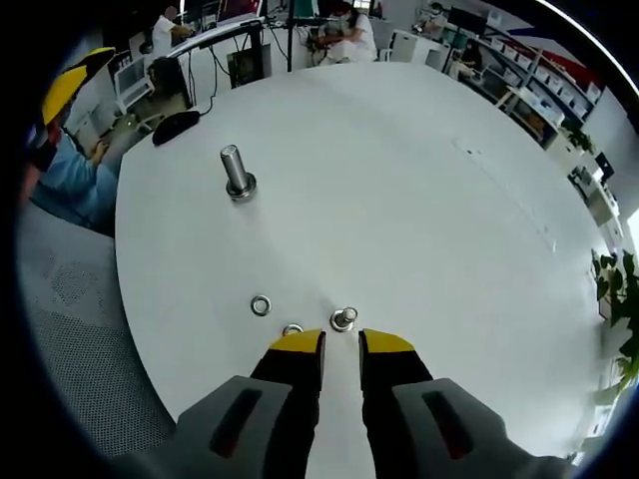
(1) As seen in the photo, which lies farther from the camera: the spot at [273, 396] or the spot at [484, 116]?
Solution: spot at [484, 116]
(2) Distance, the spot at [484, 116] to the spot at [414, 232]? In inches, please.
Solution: 23.2
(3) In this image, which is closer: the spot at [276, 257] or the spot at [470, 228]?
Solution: spot at [276, 257]
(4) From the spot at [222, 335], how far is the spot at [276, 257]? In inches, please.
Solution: 3.7
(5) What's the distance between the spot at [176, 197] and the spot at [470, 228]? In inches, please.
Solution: 15.5
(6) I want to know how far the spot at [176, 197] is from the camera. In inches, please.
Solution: 8.8
